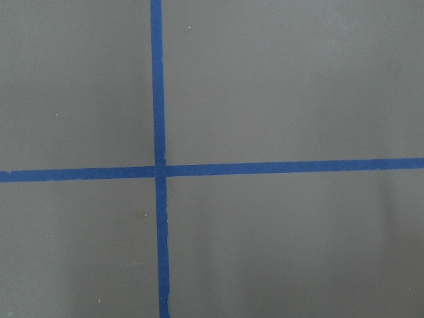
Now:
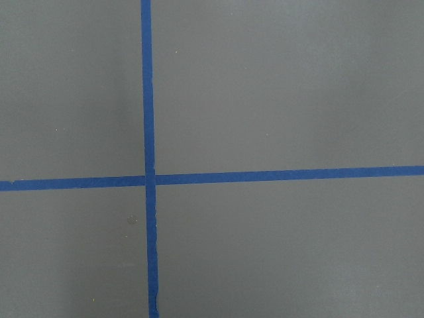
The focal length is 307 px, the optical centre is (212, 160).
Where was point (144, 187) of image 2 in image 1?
[153, 179]
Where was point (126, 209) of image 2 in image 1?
[134, 203]
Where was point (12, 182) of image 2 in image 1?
[9, 173]
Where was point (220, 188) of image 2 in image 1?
[237, 180]
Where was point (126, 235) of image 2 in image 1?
[135, 231]
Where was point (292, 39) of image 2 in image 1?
[320, 12]
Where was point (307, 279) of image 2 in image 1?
[333, 280]
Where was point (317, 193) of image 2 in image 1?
[346, 187]
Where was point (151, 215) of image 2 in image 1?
[161, 210]
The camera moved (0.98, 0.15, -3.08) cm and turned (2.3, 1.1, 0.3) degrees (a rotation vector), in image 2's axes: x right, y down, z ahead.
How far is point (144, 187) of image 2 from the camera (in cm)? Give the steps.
Same point in image 1: (153, 179)
Lens distortion: small
Without the rotation = (153, 179) rotated by (-2.3, -1.1, -0.3) degrees = (147, 192)
Disparity in y = 192 - 187 = 5 px, too small to triangulate
Depth by eye: about 30.6 cm
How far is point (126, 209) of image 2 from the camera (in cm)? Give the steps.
Same point in image 1: (134, 203)
Lens distortion: small
Without the rotation = (134, 203) rotated by (-2.3, -1.1, -0.3) degrees = (127, 216)
Disparity in y = 216 - 209 = 7 px, too small to triangulate
Depth by eye: about 30.4 cm
